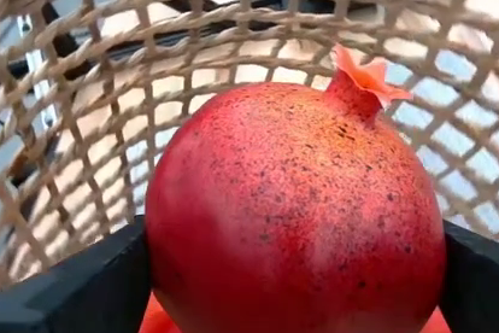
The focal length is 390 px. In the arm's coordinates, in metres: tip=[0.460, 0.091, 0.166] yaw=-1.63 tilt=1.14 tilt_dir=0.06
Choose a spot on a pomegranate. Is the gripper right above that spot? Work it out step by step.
Pomegranate: pixel (295, 234)
Where the gripper would land: (295, 229)
Gap right in the picture ~ 0.003 m
Gap up in the picture ~ -0.020 m
Picture right, in the arm's axes = (cos(yaw), sin(yaw)) = (cos(-1.63), sin(-1.63)) = (-0.059, -0.998)
Picture up, in the arm's axes = (-sin(yaw), cos(yaw)) = (0.998, -0.059)
Move = gap right * picture right + gap up * picture up = 0.003 * (-0.059, -0.998) + (-0.020) * (0.998, -0.059) = (-0.020, -0.002) m
Target = tip + move = (0.460, 0.091) + (-0.020, -0.002) = (0.440, 0.089) m
Length of the move = sqrt((-0.020)**2 + (-0.002)**2) = 0.02010 m
Lined up (within 0.02 m)? 0.02010 >= 0.02, so no
